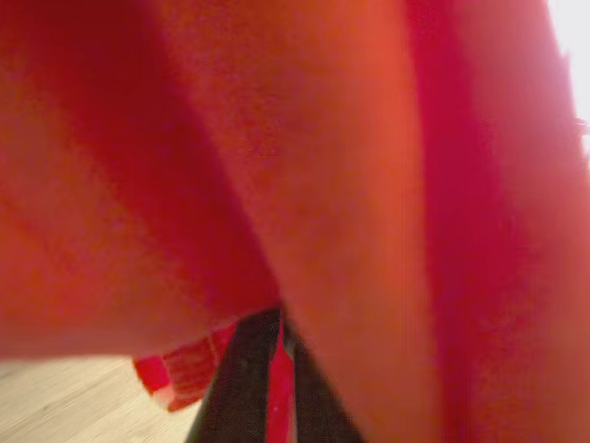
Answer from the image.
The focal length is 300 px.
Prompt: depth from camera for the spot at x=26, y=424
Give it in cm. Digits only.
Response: 58.0

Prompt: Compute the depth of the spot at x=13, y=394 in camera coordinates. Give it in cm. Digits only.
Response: 63.3

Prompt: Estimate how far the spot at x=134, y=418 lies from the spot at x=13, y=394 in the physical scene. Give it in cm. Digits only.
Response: 29.0

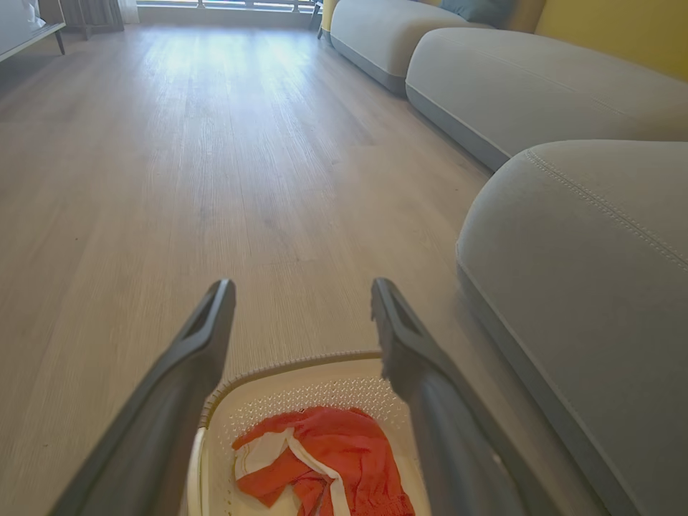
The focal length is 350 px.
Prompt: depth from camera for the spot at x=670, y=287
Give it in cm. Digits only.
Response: 36.8

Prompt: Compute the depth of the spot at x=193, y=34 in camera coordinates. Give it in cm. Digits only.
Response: 246.4

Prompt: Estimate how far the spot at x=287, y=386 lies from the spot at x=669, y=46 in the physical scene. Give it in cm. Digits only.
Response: 152.3

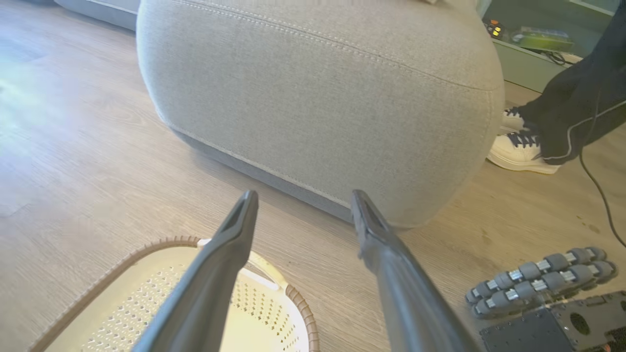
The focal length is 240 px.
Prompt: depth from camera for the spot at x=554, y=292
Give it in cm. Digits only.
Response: 28.4

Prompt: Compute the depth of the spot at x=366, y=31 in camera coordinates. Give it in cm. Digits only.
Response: 26.7

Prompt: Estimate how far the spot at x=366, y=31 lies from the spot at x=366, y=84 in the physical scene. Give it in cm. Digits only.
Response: 6.0

